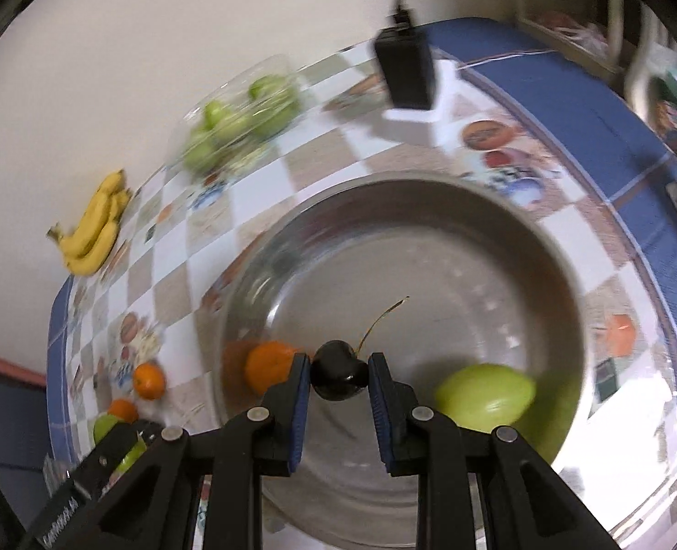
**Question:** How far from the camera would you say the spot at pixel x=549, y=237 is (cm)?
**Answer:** 12.5 centimetres

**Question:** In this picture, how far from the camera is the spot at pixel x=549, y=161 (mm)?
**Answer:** 170 millimetres

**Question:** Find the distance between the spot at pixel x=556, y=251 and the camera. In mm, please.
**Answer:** 122 millimetres

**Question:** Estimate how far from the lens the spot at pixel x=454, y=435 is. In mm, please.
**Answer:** 64 millimetres

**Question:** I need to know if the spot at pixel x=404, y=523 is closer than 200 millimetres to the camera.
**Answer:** Yes

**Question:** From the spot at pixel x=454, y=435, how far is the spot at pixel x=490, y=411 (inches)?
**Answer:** 2.6 inches

